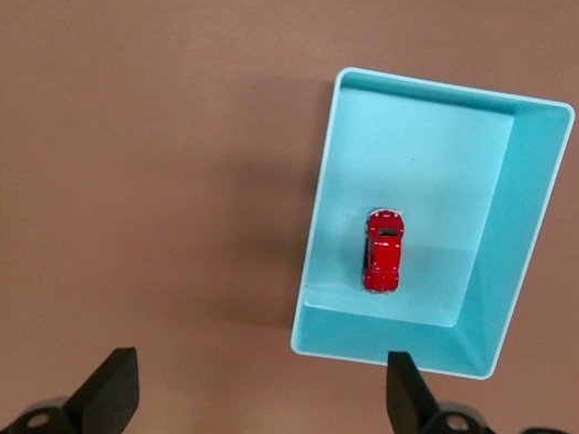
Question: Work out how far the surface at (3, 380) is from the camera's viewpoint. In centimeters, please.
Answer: 63.3 centimeters, roughly.

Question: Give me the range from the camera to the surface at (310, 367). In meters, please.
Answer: It's about 0.610 meters away.

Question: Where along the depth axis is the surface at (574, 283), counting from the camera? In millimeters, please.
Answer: The depth is 563 millimeters.

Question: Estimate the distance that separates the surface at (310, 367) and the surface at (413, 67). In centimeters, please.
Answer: About 42.5 centimeters apart.

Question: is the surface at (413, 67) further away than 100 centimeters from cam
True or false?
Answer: False

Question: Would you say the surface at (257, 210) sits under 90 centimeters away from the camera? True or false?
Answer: True

